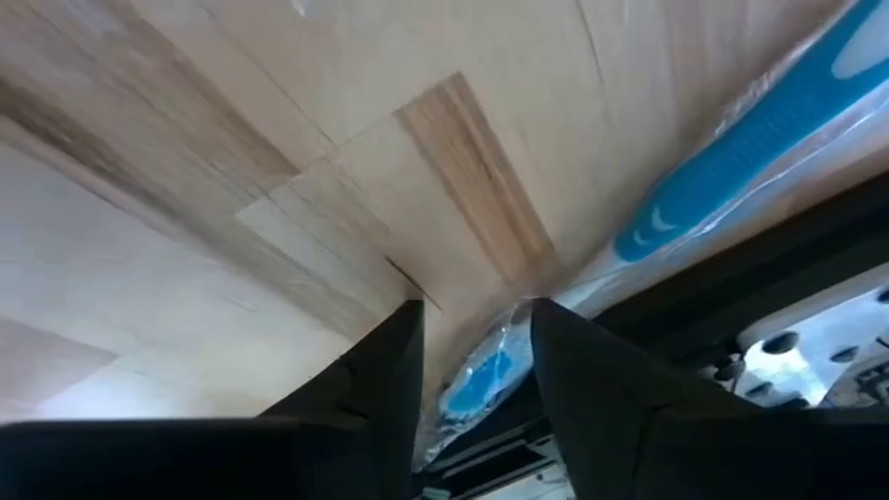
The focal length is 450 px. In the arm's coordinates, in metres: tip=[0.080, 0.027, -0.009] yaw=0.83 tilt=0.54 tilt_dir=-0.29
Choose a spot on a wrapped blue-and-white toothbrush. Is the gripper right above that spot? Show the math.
Wrapped blue-and-white toothbrush: pixel (489, 378)
Going straight down, the gripper lands at: (477, 300)
Error right in the picture ≈ 0.002 m
Error up in the picture ≈ -0.026 m
Picture right, in the arm's axes = (cos(yaw), sin(yaw)) = (cos(0.83), sin(0.83)) = (0.675, 0.738)
Picture up, in the arm's axes = (-sin(yaw), cos(yaw)) = (-0.738, 0.675)
Move = error right * picture right + error up * picture up = 0.002 * (0.675, 0.738) + (-0.026) * (-0.738, 0.675) = (0.021, -0.016) m
Target = tip + move = (0.080, 0.027) + (0.021, -0.016) = (0.101, 0.011) m
Length of the move = sqrt(0.021^2 + (-0.016)^2) = 0.026 m
Lined up (within 0.02 m)? 0.026 >= 0.02, so no
